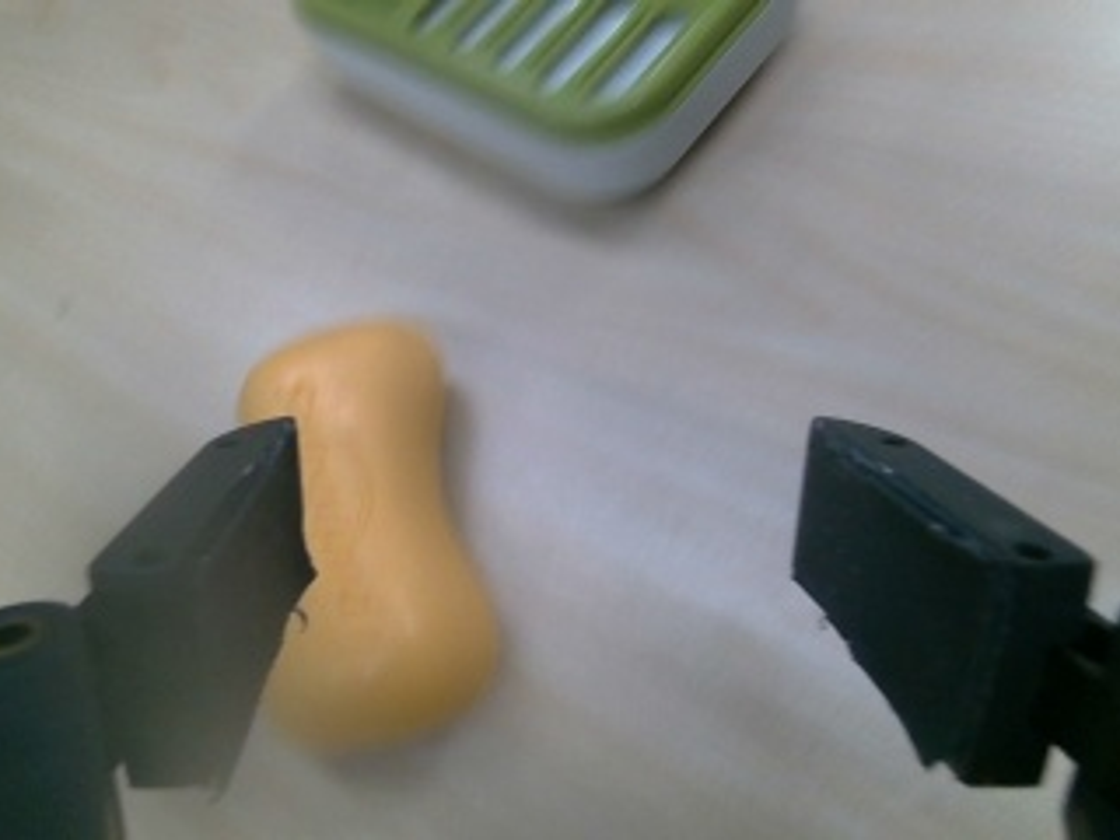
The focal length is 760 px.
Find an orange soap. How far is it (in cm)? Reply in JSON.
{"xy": [386, 666], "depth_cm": 14.1}
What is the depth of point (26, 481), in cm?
21.7
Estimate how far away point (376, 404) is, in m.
0.164
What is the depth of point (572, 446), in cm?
18.1
